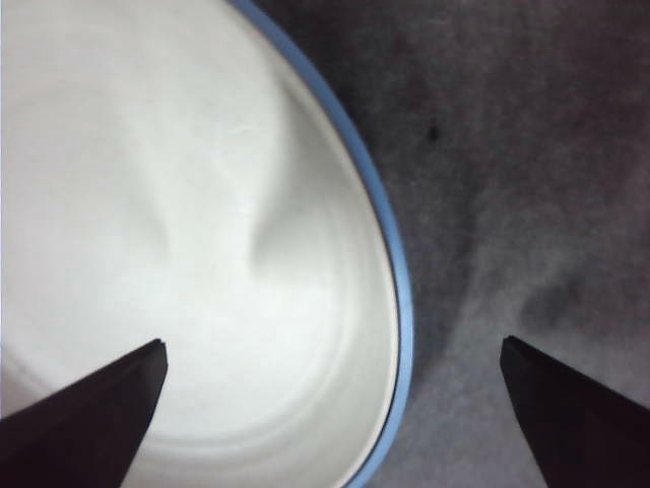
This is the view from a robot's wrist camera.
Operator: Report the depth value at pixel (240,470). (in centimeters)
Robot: 17.9
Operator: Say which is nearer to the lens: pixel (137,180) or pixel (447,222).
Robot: pixel (447,222)
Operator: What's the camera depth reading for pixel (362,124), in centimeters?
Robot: 12.9
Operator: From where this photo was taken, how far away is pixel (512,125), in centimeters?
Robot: 11.6
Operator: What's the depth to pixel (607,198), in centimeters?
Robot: 11.5
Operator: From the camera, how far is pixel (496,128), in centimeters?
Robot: 11.8
